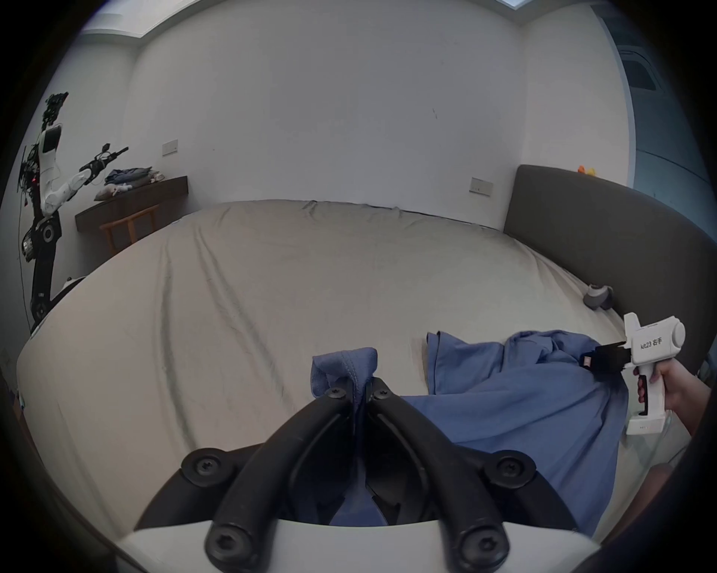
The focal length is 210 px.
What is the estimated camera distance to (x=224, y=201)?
115.6 cm

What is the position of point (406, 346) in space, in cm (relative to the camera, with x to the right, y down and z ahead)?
(6.9, 8.5, 29.3)

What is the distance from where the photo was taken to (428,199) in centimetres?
118.7

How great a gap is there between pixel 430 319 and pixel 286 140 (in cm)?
123.5

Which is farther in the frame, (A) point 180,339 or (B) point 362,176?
(B) point 362,176

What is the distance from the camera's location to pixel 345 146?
1.03 m

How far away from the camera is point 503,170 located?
105.2 cm

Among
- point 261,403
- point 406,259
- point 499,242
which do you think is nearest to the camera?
point 261,403

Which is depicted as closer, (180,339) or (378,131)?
(180,339)

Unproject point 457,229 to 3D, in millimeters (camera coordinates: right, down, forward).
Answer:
(501, -296, 980)

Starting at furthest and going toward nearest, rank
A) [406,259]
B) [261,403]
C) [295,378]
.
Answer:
[406,259] → [295,378] → [261,403]

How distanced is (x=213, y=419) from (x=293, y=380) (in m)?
0.10

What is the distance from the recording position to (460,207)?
1208 millimetres

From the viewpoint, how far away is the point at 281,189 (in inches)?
45.03

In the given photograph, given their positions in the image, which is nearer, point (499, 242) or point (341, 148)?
point (499, 242)

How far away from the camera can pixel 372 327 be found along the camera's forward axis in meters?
0.32

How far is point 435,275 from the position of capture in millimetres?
501

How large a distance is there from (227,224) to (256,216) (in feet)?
0.47

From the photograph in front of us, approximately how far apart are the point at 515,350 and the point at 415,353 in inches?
6.95

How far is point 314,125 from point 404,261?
3.305 ft

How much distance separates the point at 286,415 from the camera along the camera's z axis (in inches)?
7.33

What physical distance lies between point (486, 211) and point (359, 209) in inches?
34.13

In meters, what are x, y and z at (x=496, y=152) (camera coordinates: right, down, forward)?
(0.883, -0.867, 0.997)
